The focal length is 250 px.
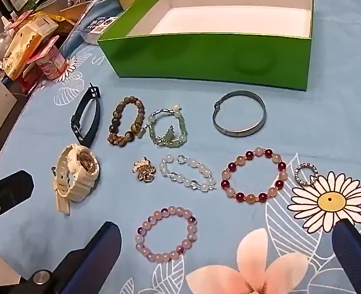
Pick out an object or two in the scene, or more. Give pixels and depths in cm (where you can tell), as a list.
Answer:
- metal bangle (240, 120)
- open green box (216, 60): 27.4 cm

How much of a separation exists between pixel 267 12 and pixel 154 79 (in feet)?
0.726

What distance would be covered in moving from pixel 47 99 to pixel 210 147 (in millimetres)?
338

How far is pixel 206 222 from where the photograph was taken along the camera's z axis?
220mm

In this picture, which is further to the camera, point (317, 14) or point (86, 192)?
point (317, 14)

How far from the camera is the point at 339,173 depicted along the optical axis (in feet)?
0.656

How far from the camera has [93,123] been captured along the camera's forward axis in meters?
0.318

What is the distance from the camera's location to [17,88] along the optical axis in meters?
0.517

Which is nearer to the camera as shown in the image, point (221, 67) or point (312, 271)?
point (312, 271)

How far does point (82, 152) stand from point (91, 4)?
1.243 ft

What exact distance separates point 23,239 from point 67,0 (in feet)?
1.838

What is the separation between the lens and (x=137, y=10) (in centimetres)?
37.3

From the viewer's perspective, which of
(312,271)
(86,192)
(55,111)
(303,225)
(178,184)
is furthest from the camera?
(55,111)

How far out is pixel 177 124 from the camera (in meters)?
0.289

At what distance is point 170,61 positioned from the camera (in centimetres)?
30.4

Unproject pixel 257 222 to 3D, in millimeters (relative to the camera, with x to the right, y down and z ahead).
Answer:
(65, 65, 205)

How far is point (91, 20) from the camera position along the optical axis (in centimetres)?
47.6

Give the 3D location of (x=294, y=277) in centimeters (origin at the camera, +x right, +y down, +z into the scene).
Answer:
(8.8, 10.7, 16.9)
